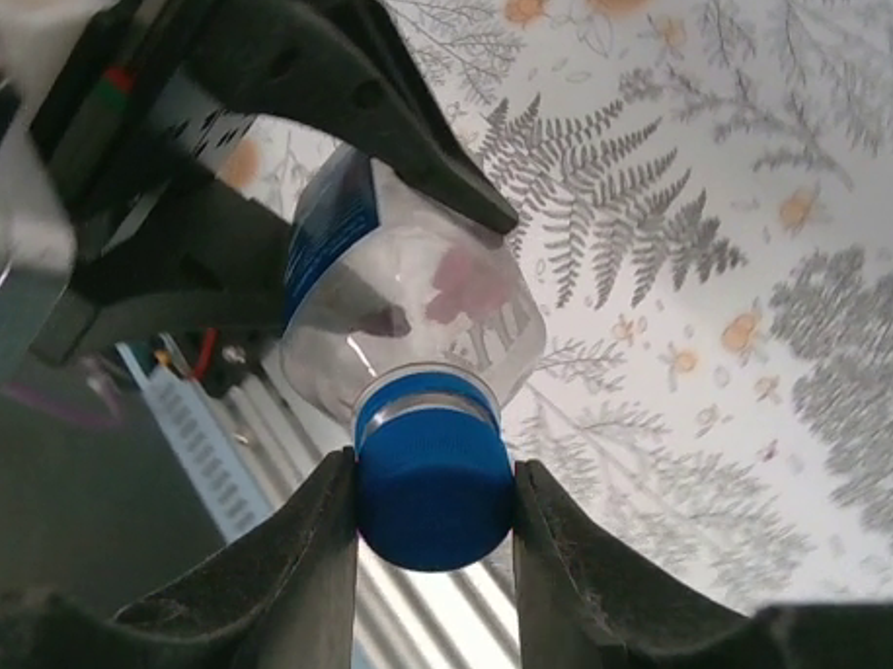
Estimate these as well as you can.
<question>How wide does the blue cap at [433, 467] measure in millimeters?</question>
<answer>27 millimetres</answer>
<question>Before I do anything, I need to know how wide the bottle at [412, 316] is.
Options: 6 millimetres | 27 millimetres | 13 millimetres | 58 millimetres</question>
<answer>58 millimetres</answer>
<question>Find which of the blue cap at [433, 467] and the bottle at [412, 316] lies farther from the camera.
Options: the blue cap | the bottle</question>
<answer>the bottle</answer>
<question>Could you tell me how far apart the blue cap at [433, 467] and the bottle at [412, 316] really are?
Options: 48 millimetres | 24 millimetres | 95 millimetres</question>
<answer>48 millimetres</answer>
